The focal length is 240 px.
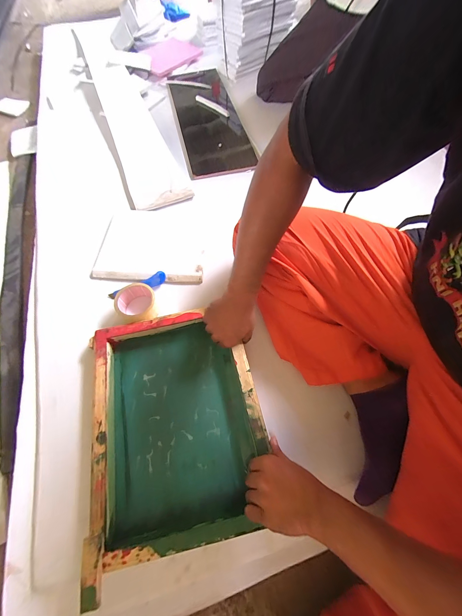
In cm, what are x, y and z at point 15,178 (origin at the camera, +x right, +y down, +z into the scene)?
(-72.6, -43.6, 81.6)

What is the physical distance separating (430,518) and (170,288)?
23.61 inches

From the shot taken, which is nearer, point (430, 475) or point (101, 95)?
point (430, 475)

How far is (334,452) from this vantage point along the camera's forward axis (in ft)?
1.519

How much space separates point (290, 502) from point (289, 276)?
344 millimetres

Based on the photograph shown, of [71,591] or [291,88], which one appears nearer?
[71,591]

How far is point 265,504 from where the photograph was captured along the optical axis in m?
0.338

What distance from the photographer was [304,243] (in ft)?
1.484

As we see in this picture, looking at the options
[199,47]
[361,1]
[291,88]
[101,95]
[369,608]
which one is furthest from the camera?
[199,47]

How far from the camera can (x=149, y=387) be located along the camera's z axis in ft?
1.659

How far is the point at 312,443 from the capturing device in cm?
47.7

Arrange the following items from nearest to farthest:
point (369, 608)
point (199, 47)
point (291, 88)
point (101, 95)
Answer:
point (369, 608) → point (291, 88) → point (101, 95) → point (199, 47)

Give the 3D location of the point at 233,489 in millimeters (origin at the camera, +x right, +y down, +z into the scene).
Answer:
(5, 317, 424)

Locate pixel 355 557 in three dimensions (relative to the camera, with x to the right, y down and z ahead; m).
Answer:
(0.135, 0.270, 0.263)

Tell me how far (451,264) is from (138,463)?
1.815 ft

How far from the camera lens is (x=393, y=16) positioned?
0.202m

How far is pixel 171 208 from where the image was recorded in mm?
728

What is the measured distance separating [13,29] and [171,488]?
210.9cm

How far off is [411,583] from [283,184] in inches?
17.83

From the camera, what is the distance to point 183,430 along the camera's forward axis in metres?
0.468

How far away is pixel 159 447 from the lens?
453mm

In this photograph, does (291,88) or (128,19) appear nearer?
(291,88)

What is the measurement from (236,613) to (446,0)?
31.28 inches
